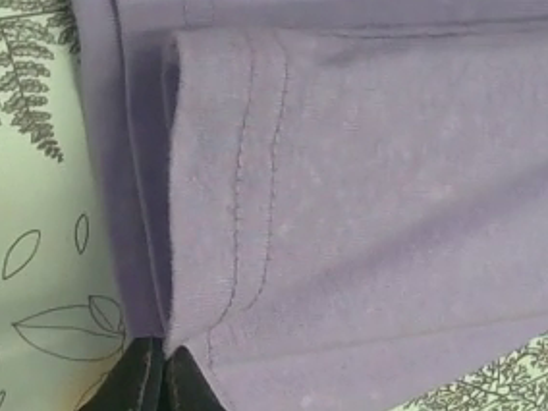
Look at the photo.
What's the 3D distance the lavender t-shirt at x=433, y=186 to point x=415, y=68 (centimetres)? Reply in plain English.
Estimated: 2.8 cm.
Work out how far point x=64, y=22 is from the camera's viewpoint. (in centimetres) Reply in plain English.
14.1 cm or so.
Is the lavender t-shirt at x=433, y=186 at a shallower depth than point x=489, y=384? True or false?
true
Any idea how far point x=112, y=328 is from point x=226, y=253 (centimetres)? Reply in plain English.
Roughly 3.4 cm.
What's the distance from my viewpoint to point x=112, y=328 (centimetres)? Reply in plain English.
The camera is 16.8 cm from point x=112, y=328.
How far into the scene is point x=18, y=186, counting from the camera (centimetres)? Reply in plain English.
Close to 14.7 cm.
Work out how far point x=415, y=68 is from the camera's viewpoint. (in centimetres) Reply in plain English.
16.6 cm from the camera.
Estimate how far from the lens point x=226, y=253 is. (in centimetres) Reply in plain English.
Maybe 15.8 cm.
